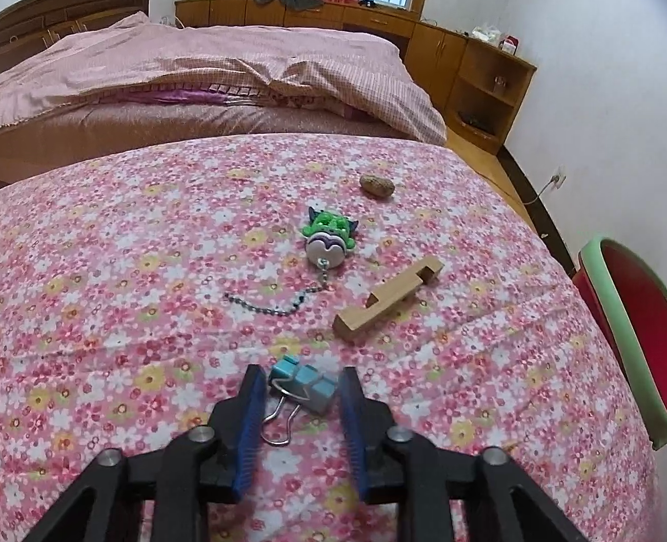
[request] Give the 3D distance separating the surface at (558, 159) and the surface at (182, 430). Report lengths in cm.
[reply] 187.5 cm
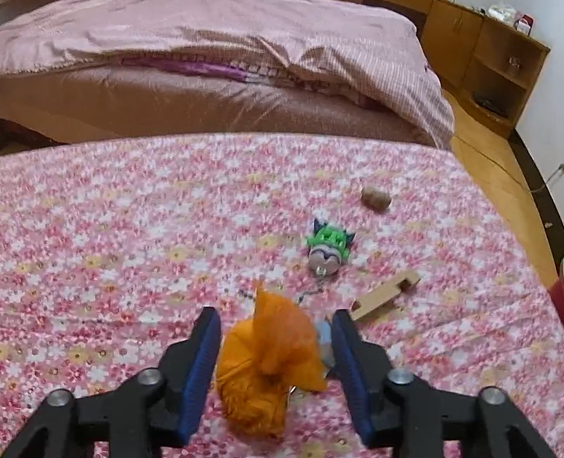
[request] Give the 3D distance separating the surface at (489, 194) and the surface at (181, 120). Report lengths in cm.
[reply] 139.5 cm
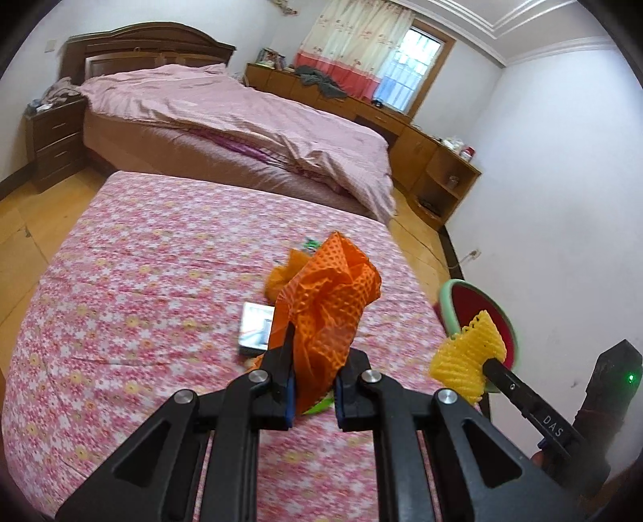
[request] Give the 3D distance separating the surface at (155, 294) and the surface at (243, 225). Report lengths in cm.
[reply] 17.1 cm
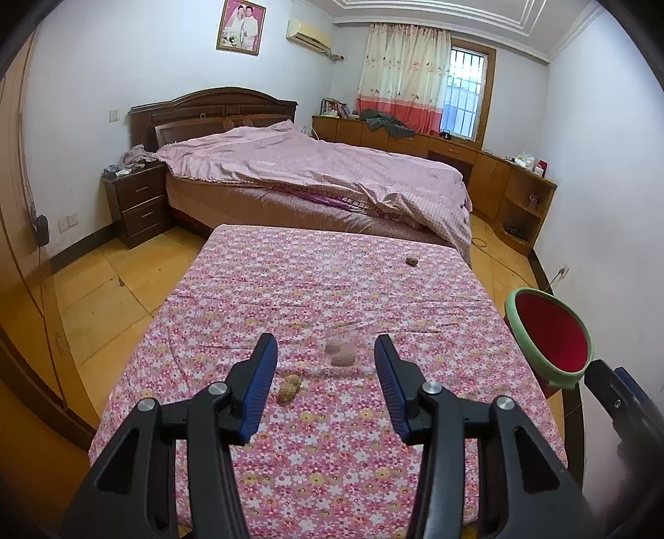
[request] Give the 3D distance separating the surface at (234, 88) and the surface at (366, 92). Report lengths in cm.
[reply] 196.1 cm
